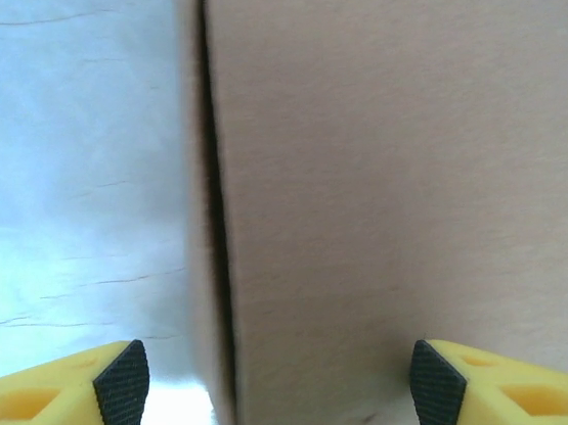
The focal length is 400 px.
(1) How far apart are the brown cardboard at (403, 169) and the spot at pixel (527, 376) in real space, point to point?
Solution: ~2.5in
(2) How far apart are the spot at pixel (404, 284) and the spot at pixel (42, 25) in real space, point to point?
Solution: ~5.5in
(3) How far apart are the spot at pixel (452, 75) and the spot at pixel (380, 340) in real space, point to point?
Solution: ~3.2in
